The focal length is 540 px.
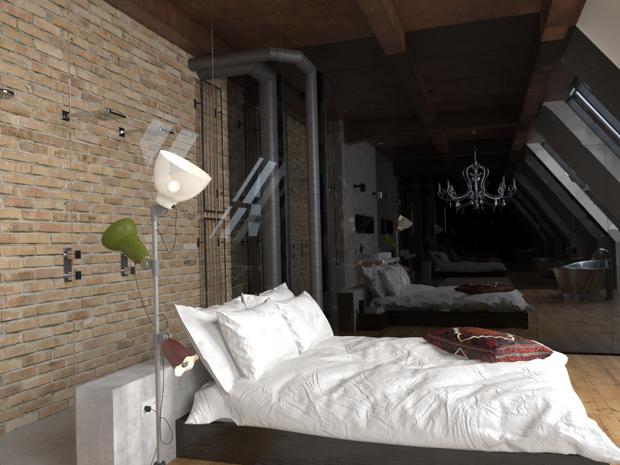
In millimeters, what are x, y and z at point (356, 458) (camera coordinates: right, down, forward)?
(223, 1084, 2580)

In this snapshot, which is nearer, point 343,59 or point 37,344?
point 37,344

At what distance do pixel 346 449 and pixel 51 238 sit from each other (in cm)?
251

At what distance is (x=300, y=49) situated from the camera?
6110 mm

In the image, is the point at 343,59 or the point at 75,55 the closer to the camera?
the point at 75,55

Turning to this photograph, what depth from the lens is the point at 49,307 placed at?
12.2ft

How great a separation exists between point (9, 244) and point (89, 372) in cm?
134

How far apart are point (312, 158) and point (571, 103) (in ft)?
8.60

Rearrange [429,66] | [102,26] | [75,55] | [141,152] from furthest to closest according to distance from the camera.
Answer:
[429,66], [141,152], [102,26], [75,55]

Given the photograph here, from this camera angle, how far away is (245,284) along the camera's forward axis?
4266 mm

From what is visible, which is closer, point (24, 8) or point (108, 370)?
point (108, 370)

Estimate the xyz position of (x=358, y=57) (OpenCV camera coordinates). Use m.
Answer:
(0.54, -1.92, 5.90)

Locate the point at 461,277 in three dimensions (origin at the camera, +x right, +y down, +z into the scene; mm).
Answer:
(1562, 465, 5531)

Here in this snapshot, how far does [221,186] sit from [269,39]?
1.76 m

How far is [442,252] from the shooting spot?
18.3 feet

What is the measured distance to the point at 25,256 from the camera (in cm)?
354

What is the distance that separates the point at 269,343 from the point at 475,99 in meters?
3.69

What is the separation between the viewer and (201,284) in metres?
3.61

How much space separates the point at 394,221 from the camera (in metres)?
5.75

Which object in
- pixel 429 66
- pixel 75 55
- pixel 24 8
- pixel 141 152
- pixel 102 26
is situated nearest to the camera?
pixel 75 55

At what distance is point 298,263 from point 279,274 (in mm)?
1129

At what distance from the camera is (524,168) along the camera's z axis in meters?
5.35

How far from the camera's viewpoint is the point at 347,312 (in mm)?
5901
